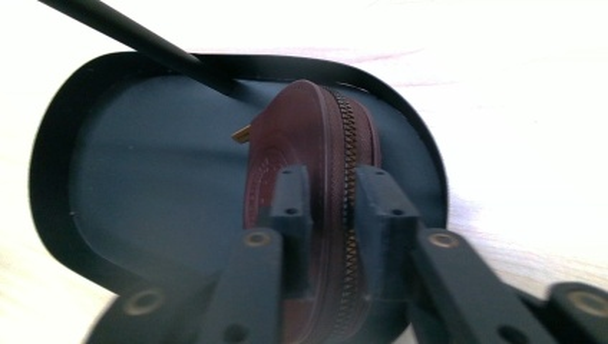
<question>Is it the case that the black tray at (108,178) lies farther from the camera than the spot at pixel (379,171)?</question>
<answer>yes</answer>
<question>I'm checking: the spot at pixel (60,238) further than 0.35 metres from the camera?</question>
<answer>no</answer>
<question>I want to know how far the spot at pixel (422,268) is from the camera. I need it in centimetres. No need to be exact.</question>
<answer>That's 7 centimetres.</answer>
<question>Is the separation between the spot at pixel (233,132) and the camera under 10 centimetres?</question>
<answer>no</answer>
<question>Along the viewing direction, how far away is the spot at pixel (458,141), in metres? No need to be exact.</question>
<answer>0.16 metres or so.</answer>
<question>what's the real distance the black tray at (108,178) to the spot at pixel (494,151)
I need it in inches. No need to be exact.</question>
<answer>~10 inches</answer>
